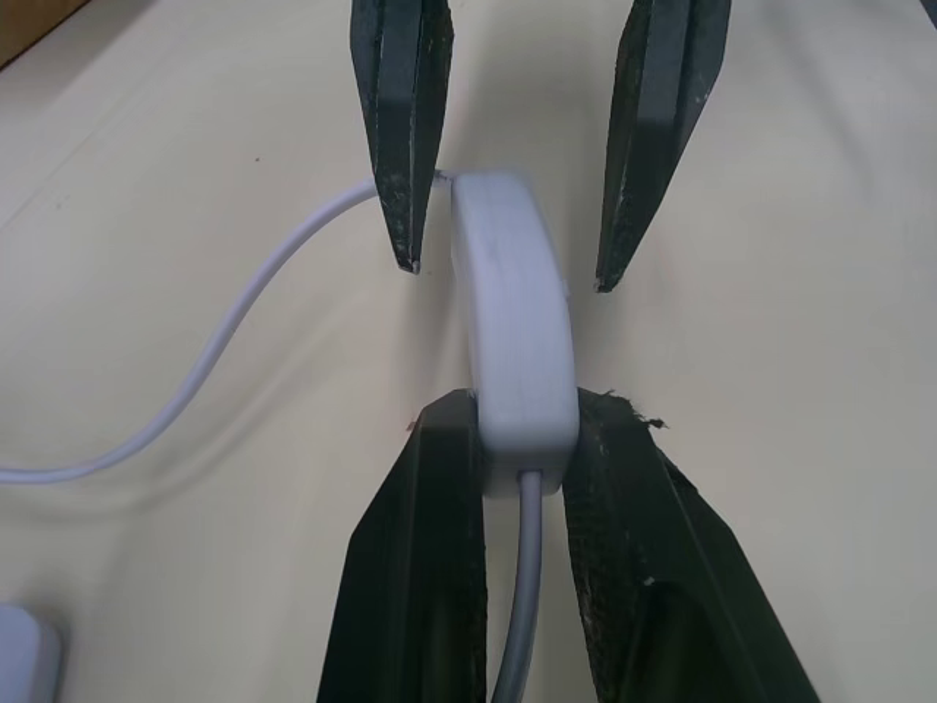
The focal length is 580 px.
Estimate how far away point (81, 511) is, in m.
0.162
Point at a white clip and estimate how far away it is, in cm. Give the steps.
Location: (513, 292)
Endpoints: (471, 338), (568, 324)
Size in the image = √((568 - 471)² + (338 - 324)²) = 98 px
Actual size ≈ 1.4 cm
Distance from the camera = focal length × actual size / size in the image = 580 × 1.4 / 98 = 8.3 cm
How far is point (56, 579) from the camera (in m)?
0.152
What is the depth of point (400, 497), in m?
0.070
